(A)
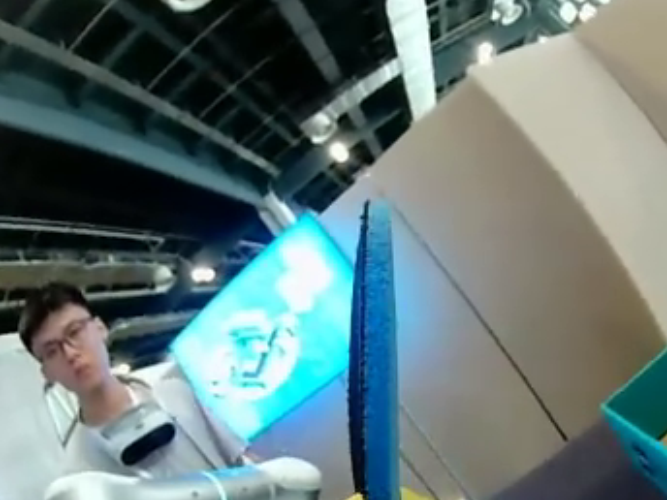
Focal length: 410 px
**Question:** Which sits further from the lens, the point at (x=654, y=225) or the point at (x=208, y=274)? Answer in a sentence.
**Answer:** It's the point at (x=208, y=274).

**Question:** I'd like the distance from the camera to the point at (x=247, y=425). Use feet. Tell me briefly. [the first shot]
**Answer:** Approximately 5.9 ft.

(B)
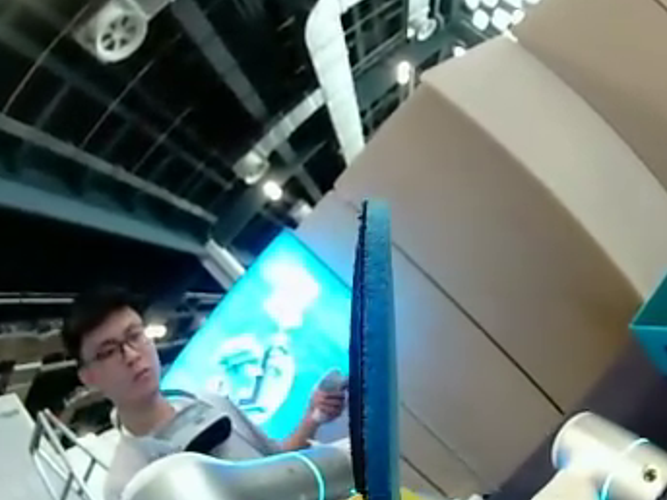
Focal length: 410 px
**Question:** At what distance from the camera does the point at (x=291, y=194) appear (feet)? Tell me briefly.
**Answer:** Close to 29.3 ft.

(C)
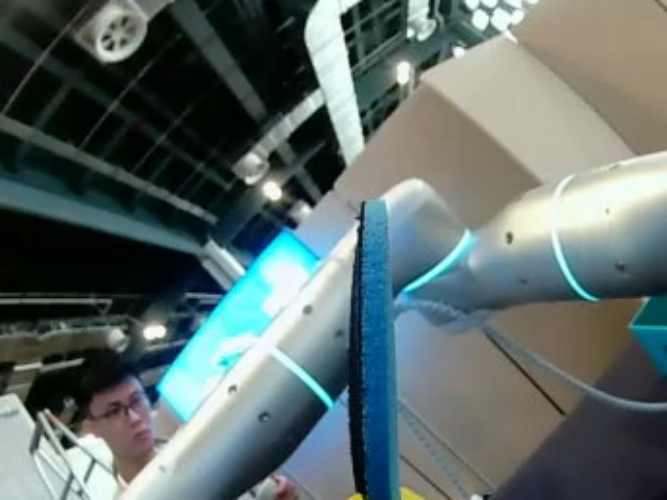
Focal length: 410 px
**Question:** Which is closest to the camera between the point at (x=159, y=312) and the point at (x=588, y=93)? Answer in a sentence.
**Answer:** The point at (x=588, y=93) is in front.

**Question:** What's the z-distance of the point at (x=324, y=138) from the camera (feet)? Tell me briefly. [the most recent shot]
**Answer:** 24.0 ft from the camera.

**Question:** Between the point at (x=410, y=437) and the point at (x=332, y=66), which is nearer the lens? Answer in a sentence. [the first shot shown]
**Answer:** The nearer one is the point at (x=410, y=437).

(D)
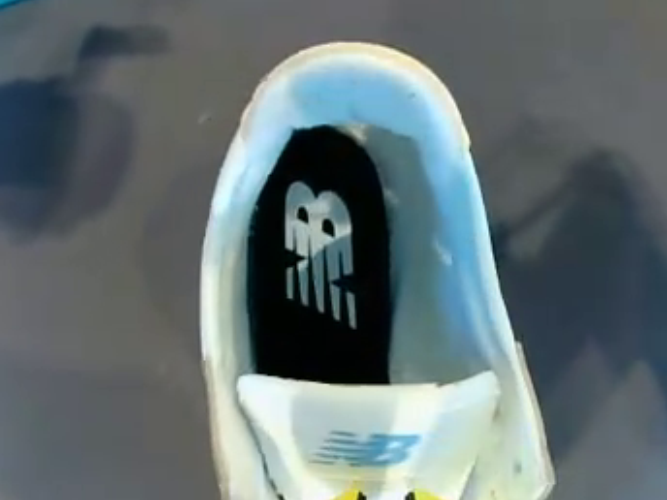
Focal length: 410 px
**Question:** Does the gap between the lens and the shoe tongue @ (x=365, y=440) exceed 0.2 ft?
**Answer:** Yep.

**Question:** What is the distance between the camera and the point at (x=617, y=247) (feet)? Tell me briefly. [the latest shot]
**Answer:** Roughly 0.7 ft from the viewpoint.

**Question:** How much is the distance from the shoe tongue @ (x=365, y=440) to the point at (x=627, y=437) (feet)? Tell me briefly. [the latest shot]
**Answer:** About 0.7 ft.

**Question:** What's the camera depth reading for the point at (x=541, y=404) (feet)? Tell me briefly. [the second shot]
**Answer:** 5.8 ft from the camera.

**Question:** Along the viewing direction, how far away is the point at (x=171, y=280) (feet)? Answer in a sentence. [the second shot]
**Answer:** Its depth is about 25.5 ft.

